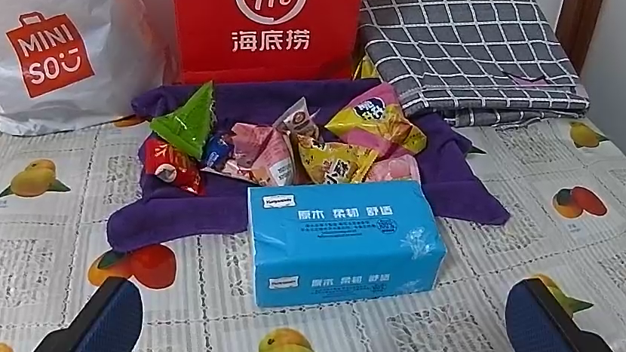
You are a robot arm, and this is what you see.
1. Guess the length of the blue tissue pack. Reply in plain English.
The estimated length of the blue tissue pack is 15.1 centimeters.
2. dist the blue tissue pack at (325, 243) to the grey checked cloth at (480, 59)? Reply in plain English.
The distance of the blue tissue pack at (325, 243) from the grey checked cloth at (480, 59) is about 42.5 centimeters.
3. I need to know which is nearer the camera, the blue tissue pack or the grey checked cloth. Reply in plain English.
Comparing the blue tissue pack with the grey checked cloth, the nearer to the camera is the blue tissue pack.
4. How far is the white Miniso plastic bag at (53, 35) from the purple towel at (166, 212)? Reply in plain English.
From the white Miniso plastic bag at (53, 35) to the purple towel at (166, 212) it is 25.0 centimeters.
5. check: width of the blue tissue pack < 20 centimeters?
yep
